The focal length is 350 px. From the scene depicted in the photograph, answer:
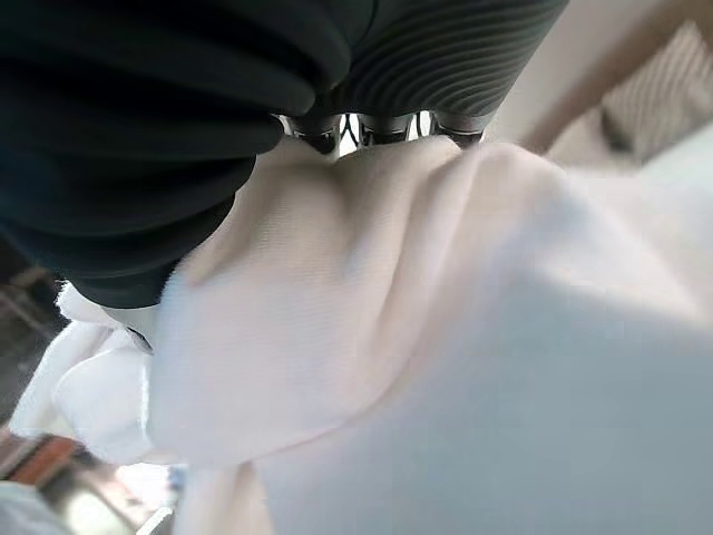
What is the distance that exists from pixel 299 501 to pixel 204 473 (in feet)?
0.123

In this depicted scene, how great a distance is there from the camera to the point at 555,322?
3.62 inches

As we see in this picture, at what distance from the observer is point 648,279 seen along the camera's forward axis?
9.4 centimetres

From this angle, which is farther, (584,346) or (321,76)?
(584,346)

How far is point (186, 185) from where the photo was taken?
0.061 m

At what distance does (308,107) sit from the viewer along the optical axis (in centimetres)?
6.7

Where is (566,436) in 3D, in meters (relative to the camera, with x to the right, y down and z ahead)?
(0.056, 0.037, 0.086)

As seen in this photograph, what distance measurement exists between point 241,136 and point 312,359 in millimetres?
54

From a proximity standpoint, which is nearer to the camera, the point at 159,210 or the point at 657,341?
the point at 159,210

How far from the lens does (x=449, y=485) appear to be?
9.2 cm

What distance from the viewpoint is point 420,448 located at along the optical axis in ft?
0.315

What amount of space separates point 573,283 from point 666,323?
0.024 m

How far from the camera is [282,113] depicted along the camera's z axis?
64mm

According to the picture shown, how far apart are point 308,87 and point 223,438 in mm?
87

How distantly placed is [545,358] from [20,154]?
0.369 feet

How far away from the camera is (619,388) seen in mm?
86

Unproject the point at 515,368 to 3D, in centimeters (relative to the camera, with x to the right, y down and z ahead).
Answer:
(4.7, 2.2, 9.3)

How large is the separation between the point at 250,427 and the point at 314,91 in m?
0.082

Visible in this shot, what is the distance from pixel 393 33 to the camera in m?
0.067

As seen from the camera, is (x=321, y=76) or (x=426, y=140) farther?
(x=426, y=140)

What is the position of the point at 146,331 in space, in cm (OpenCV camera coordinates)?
(-5.4, 1.3, 9.7)
